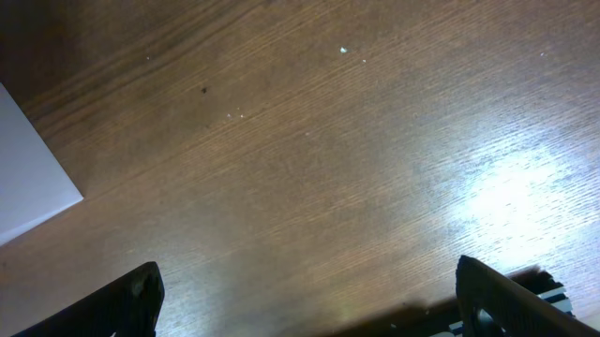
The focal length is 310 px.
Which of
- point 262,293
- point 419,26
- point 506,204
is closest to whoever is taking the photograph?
point 419,26

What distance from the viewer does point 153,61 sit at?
0.259 meters

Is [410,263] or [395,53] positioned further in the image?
[410,263]

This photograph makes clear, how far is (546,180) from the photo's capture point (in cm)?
25.6

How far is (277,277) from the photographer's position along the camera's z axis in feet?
0.983

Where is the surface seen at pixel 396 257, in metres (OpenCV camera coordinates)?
(0.092, 0.085, 0.284)

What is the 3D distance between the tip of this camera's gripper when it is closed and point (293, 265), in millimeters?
209

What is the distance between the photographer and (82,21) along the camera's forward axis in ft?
0.841

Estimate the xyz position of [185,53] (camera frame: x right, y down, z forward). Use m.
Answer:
(-0.095, -0.096, 0.255)

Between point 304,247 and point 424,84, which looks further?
point 304,247

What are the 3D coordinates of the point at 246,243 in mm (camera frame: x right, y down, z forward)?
(-49, 74, 294)

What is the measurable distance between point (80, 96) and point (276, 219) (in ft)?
0.688

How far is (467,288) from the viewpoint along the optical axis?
3.48 inches

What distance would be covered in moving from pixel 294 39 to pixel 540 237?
0.275 meters

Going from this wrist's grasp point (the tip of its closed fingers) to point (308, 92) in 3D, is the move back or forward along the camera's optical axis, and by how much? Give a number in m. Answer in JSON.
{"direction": "forward", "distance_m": 0.160}

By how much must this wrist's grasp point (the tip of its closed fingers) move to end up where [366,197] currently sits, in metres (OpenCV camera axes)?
(0.062, -0.008, 0.178)

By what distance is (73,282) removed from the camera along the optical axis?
322 millimetres

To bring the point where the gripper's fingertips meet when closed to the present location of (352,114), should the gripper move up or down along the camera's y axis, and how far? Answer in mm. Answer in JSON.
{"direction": "up", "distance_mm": 79}

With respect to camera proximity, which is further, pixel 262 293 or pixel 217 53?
pixel 262 293

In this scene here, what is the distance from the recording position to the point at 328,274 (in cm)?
29.4

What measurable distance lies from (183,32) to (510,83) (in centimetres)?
26.9

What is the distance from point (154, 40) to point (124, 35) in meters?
0.027

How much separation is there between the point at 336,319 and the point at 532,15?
312mm

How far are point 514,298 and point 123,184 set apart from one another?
1.014 ft

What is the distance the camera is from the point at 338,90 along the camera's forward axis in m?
0.253

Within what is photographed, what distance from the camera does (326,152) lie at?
0.872 feet

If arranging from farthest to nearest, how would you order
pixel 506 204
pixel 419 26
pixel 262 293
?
pixel 262 293 > pixel 506 204 > pixel 419 26
